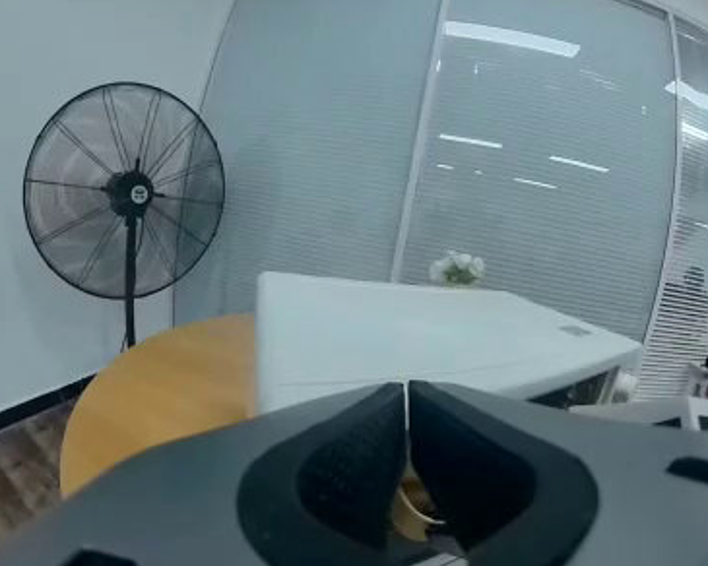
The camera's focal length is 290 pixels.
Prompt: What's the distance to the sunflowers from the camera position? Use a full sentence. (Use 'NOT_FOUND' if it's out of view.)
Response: NOT_FOUND

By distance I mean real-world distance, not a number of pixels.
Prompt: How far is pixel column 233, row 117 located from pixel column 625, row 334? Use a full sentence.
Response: The direct distance between pixel column 233, row 117 and pixel column 625, row 334 works out to 189.2 centimeters.

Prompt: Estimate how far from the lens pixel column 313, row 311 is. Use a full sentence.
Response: Pixel column 313, row 311 is at a depth of 26.5 centimeters.

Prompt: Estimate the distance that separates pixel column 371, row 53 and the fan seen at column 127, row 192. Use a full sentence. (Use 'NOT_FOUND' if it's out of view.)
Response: The distance of pixel column 371, row 53 from the fan seen at column 127, row 192 is about 107.1 centimeters.

